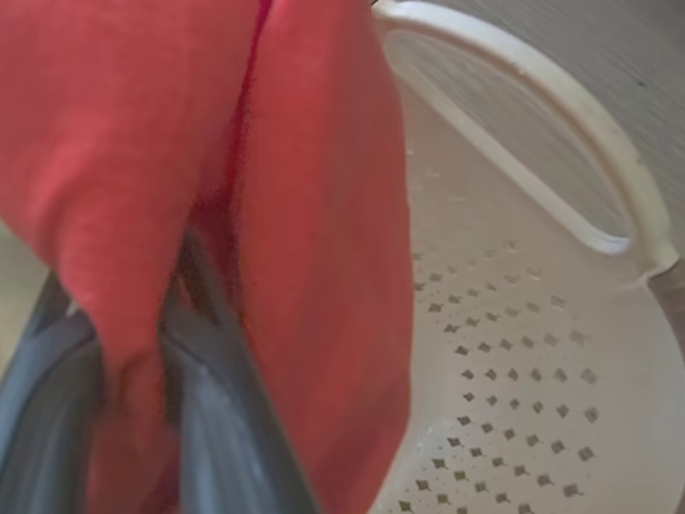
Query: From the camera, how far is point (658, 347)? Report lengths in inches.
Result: 8.5 inches
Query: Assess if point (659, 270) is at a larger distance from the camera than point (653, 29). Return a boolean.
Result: false
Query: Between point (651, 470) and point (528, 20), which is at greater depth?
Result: point (528, 20)
